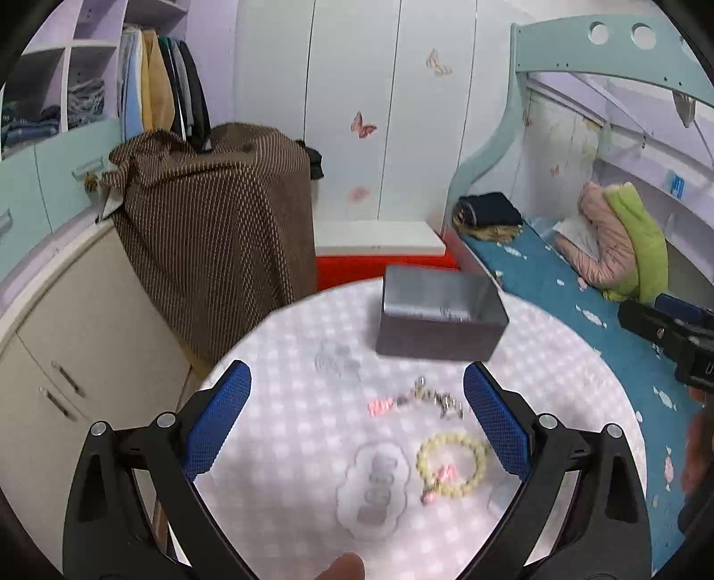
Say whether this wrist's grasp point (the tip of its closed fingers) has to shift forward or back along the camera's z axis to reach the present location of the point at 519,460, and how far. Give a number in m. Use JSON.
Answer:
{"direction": "back", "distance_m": 0.074}

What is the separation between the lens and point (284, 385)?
270 mm

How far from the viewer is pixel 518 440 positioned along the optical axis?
0.06m

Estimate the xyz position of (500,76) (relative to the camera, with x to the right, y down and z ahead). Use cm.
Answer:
(74.2, -109.9, 95.9)

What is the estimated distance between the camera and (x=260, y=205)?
571 mm

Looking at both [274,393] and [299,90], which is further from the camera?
[299,90]

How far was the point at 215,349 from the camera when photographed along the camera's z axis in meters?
0.81

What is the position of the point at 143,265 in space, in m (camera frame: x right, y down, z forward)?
(-0.634, -0.065, 0.631)

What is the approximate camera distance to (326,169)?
4.094 ft

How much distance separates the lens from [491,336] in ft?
0.89

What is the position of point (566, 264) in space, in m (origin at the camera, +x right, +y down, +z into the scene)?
(1.078, -0.115, 1.107)

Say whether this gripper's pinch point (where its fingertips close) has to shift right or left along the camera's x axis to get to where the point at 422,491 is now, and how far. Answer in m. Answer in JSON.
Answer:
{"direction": "right", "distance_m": 0.056}

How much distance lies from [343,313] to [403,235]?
3.219 ft

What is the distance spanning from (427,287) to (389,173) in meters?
1.10

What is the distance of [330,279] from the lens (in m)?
1.20

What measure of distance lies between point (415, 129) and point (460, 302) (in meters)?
1.13

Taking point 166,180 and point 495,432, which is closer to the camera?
point 495,432

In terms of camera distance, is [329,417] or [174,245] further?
[174,245]

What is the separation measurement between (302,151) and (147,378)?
93.6cm

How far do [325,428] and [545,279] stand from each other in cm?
114.3

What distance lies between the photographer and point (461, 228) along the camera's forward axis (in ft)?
4.19

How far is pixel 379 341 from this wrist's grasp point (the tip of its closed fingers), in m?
0.17

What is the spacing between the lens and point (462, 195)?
1338 millimetres

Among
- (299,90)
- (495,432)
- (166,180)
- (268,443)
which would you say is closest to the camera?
(495,432)

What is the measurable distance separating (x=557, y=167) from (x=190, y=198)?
1883mm

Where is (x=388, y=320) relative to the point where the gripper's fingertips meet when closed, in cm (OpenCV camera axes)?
(3.1, -0.2, 14.4)

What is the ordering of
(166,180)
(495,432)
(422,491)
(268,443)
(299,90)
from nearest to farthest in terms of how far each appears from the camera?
(495,432), (422,491), (268,443), (166,180), (299,90)
